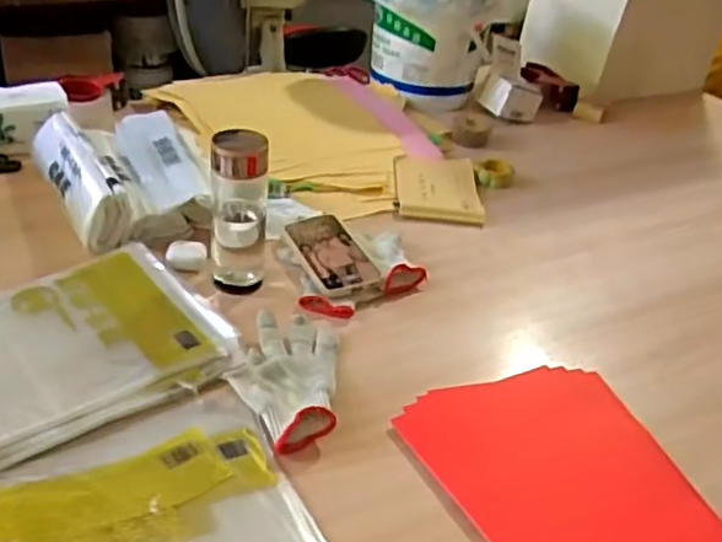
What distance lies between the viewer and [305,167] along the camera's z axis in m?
1.172

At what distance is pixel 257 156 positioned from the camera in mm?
791

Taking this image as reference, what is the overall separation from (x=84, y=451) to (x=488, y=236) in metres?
0.655

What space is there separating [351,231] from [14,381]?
0.481 metres

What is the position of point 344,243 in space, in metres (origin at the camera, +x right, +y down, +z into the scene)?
(-0.022, -0.034, 0.933)

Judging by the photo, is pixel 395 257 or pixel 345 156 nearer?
pixel 395 257

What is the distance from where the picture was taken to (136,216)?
903 millimetres

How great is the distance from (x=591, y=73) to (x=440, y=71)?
388mm

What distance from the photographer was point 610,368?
0.877m

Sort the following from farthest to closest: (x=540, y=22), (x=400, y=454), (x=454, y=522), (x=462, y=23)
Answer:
1. (x=540, y=22)
2. (x=462, y=23)
3. (x=400, y=454)
4. (x=454, y=522)

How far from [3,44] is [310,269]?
2.201 m

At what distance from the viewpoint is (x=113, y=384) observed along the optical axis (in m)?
0.682

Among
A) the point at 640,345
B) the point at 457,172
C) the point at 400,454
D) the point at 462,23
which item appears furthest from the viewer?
the point at 462,23

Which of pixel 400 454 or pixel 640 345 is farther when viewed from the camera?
pixel 640 345

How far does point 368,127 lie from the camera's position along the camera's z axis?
1.266 metres

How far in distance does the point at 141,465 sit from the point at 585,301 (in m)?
0.605

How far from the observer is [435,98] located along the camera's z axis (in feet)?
4.564

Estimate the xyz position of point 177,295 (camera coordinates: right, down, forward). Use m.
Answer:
(-0.210, 0.028, 0.800)

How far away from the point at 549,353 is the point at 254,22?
997 millimetres

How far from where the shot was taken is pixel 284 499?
0.602 meters

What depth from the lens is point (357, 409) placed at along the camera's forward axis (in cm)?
71.9

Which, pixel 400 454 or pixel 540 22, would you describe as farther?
pixel 540 22

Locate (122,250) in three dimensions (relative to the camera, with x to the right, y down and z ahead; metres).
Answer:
(-0.293, -0.025, 0.857)
